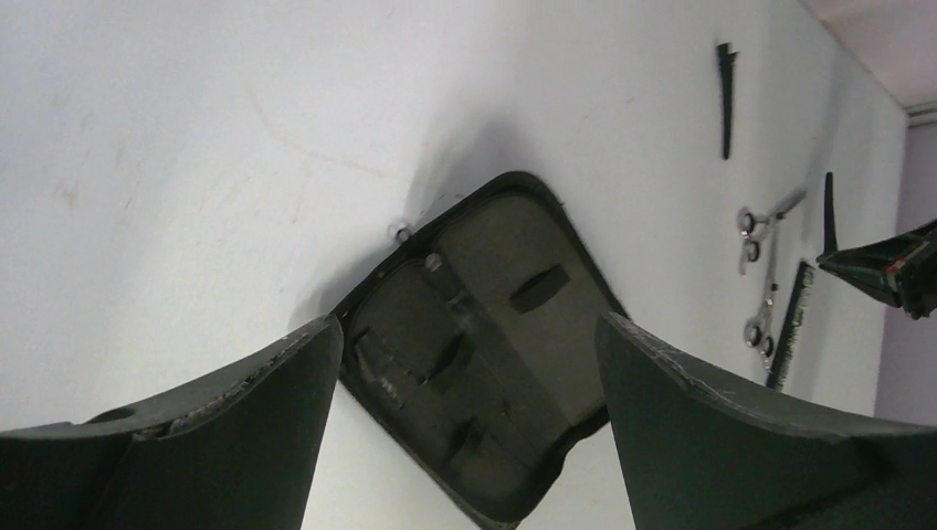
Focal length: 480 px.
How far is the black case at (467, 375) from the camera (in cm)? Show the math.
Actual span ≈ 17.9 cm
Opposite edges: (399, 442), (590, 258)
Span in pixels = √((590 - 399)² + (442 - 258)²) = 265 px
Depth = focal length · actual span / span in pixels = 480 · 17.9 / 265 = 32.4 cm
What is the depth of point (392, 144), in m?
0.317
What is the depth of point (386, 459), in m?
0.314
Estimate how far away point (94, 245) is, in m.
0.237
